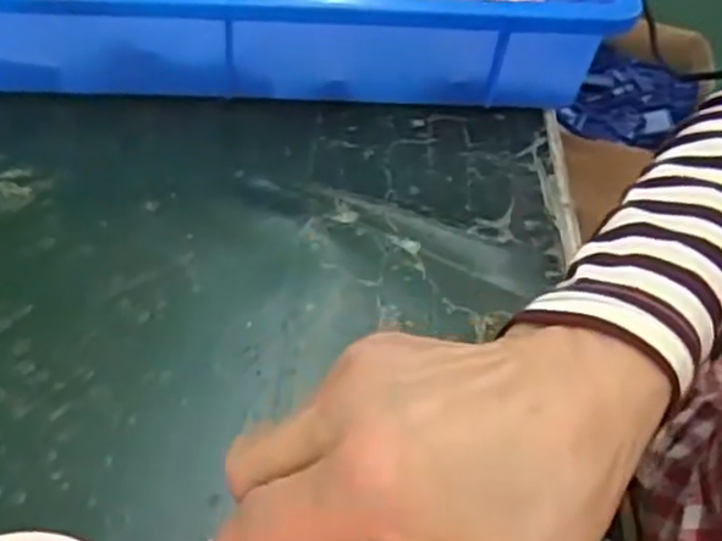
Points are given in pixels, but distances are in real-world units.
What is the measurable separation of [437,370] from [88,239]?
22.6cm

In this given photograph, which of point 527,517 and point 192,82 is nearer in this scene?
point 527,517

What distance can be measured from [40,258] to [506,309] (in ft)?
0.732

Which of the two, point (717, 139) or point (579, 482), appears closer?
point (579, 482)

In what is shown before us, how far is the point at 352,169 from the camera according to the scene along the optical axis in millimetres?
445

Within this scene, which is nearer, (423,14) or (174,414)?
(174,414)

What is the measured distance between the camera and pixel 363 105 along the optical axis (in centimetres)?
47.4

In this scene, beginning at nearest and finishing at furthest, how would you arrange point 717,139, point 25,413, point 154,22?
point 717,139 < point 25,413 < point 154,22

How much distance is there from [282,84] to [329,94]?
28 mm

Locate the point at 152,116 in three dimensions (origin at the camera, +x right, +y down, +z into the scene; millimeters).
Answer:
(-118, -87, 451)

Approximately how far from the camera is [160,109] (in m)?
0.456

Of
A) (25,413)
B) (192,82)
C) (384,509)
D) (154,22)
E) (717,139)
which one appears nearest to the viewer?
(384,509)

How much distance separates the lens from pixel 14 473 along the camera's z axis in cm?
32.2

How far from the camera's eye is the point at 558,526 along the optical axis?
0.216 meters

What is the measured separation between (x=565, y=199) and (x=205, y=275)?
0.641ft

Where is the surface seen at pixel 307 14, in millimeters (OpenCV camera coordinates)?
(-27, -130, 406)

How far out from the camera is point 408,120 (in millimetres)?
473

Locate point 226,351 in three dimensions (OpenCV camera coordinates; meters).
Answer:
(-0.060, 0.036, 0.367)

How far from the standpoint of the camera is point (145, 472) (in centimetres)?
32.8

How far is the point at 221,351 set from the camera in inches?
14.46

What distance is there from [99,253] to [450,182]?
0.188 metres

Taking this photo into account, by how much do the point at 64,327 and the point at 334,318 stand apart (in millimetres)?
122

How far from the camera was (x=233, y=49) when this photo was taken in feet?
1.408
